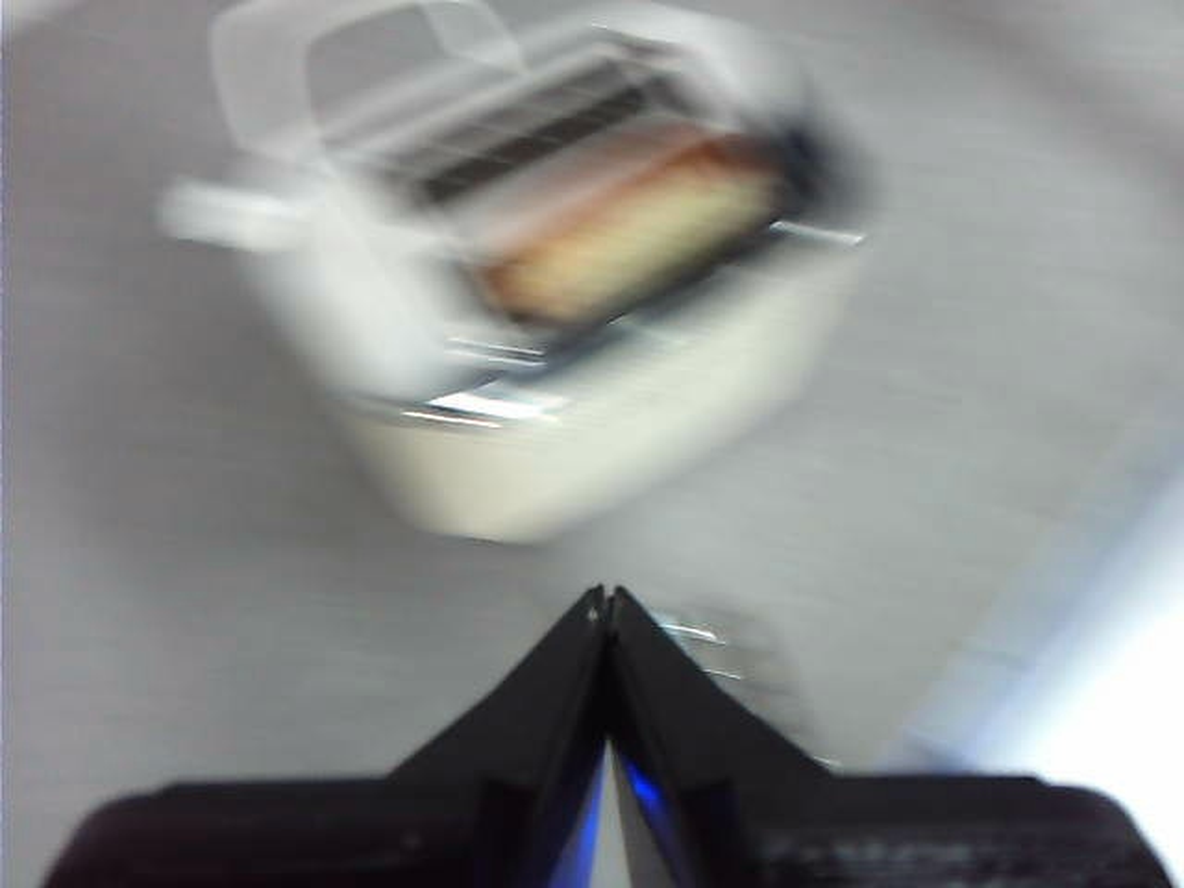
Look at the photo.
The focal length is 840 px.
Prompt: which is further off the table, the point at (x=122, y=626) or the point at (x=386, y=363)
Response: point at (x=386, y=363)

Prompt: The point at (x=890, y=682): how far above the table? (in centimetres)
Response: 0

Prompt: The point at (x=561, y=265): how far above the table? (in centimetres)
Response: 18

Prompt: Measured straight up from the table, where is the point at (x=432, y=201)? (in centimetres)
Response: 18

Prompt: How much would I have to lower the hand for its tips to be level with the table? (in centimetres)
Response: 35

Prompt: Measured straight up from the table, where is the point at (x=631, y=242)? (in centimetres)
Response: 18

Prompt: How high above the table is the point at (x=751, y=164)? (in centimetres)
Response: 18

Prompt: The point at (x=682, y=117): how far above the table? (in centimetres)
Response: 18

